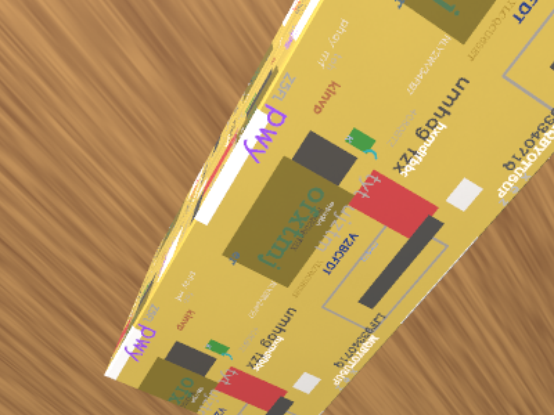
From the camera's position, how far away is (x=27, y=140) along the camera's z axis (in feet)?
0.70

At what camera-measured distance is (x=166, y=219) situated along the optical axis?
233mm

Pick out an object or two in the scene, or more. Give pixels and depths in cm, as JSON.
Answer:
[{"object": "box", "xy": [362, 174], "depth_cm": 13.1}]

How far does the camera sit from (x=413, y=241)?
14.0 centimetres

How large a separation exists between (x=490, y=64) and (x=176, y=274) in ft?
0.34

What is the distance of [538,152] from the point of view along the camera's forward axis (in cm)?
13.0

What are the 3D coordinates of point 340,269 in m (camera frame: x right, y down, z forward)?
(0.019, 0.019, 0.143)

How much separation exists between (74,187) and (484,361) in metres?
0.25

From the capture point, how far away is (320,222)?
0.14 meters

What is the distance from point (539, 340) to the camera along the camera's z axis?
27.1 centimetres

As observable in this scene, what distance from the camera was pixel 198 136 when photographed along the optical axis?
0.710ft

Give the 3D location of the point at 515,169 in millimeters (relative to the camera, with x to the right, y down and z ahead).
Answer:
(66, -10, 132)

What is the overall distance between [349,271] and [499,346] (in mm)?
177

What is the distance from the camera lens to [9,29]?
19.5 cm

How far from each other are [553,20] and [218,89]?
0.13m
